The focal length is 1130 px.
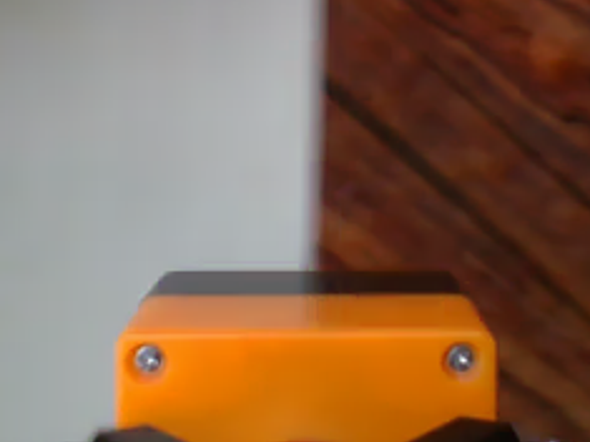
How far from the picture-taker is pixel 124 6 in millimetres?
327

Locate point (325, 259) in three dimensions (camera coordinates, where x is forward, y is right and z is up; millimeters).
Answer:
(597, 16, -20)

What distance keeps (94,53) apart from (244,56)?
44mm

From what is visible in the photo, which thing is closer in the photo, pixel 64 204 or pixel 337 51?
pixel 64 204

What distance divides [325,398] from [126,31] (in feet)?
0.57

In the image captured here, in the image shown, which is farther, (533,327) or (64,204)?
(533,327)

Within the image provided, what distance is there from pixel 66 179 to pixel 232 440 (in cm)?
16.6

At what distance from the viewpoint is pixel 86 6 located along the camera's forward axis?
1.077ft

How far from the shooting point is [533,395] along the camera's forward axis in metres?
0.60

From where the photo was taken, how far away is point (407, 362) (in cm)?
18.7

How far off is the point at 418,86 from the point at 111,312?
0.28 m

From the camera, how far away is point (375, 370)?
187 mm

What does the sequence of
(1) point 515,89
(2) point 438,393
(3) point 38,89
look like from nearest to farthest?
1. (2) point 438,393
2. (3) point 38,89
3. (1) point 515,89

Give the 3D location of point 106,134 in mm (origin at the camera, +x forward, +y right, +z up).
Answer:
(334, -55, 26)

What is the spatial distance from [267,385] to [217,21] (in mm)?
163

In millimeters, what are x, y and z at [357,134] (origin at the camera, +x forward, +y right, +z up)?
(584, 33, 45)

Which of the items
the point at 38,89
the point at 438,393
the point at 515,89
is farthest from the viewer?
the point at 515,89

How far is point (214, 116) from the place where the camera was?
1.087 ft

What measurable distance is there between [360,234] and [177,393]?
1.344 ft

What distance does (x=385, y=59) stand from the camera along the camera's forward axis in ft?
1.89

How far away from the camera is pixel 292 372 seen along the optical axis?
187mm

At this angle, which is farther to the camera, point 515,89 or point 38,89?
point 515,89

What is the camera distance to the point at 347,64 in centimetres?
57.8
